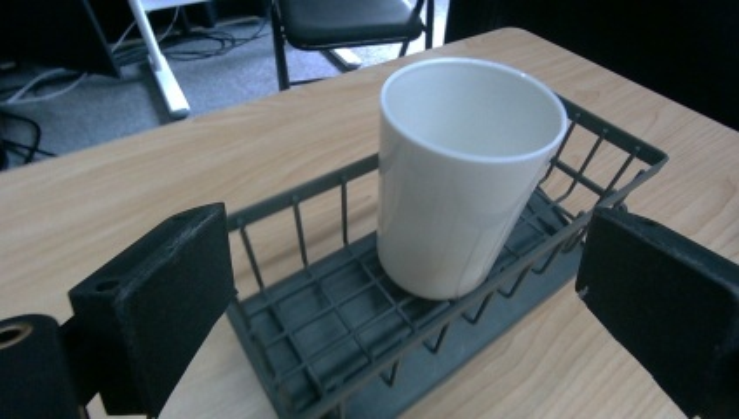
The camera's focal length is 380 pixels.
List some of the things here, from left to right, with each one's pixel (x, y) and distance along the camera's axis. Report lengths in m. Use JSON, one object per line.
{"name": "black cable", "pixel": [28, 152], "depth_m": 1.244}
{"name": "black cable", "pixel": [222, 42], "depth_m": 1.771}
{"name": "dark gray wire basket", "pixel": [335, 336], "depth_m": 0.202}
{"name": "white cup", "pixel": [466, 144], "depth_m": 0.194}

